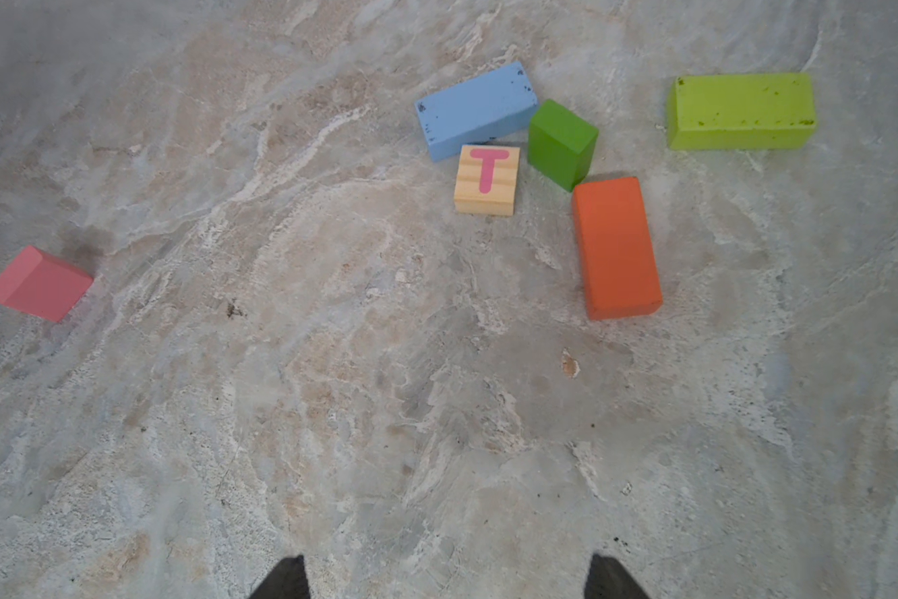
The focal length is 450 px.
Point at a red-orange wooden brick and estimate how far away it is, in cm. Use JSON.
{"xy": [617, 258], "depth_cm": 20.7}
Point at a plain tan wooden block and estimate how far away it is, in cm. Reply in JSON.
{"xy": [487, 162], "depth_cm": 23.1}
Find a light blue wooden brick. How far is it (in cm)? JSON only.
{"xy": [487, 106], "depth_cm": 23.9}
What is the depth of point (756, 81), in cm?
22.0
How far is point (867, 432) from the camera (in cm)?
18.7
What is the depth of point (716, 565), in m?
0.18
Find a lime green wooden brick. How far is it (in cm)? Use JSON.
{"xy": [730, 112], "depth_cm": 21.8}
